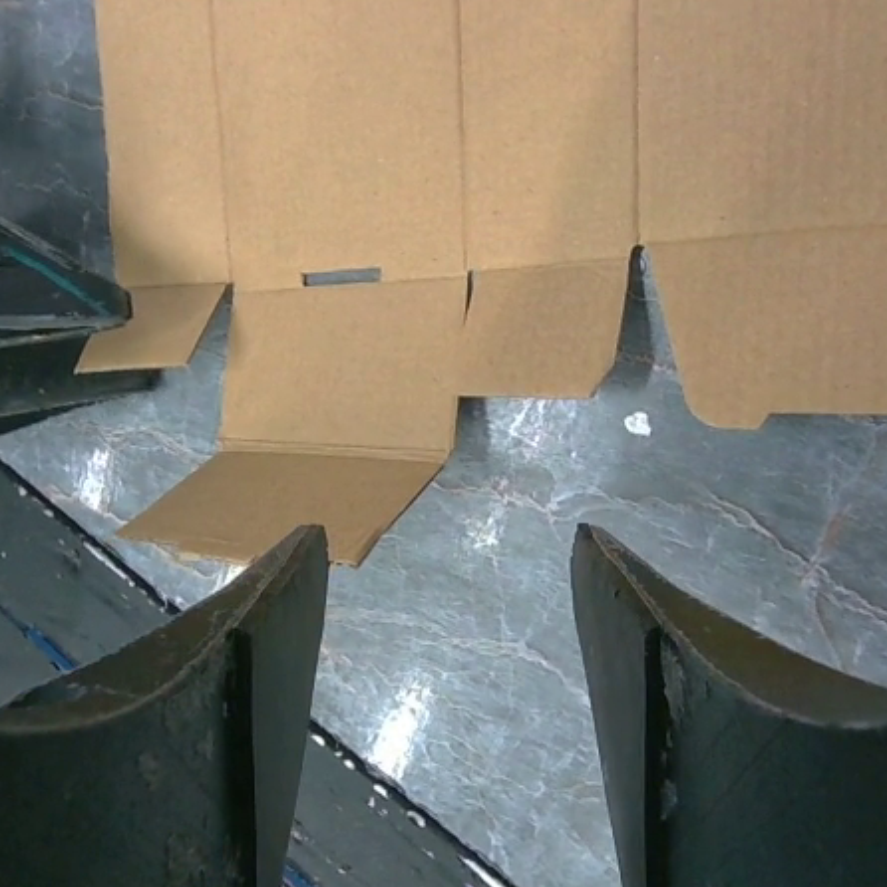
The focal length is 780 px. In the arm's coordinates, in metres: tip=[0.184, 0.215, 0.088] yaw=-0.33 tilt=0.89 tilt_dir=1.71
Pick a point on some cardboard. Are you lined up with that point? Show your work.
Cardboard: pixel (848, 160)
Going straight down, the gripper lands at: (582, 486)
Error right in the image ≈ 0.063 m
Error up in the image ≈ 0.080 m
Image right, in the arm's axes = (cos(yaw), sin(yaw)) = (cos(-0.33), sin(-0.33)) = (0.946, -0.324)
Image up, in the arm's axes = (-sin(yaw), cos(yaw)) = (0.324, 0.946)
Move = error right × image right + error up × image up = 0.063 × (0.946, -0.324) + 0.080 × (0.324, 0.946) = (0.086, 0.055) m
New position = tip + move = (0.184, 0.215) + (0.086, 0.055) = (0.270, 0.270) m
Distance to move = √(0.086² + 0.055²) = 0.102 m
Lined up (within 0.02 m)? 0.102 ≥ 0.02, so no
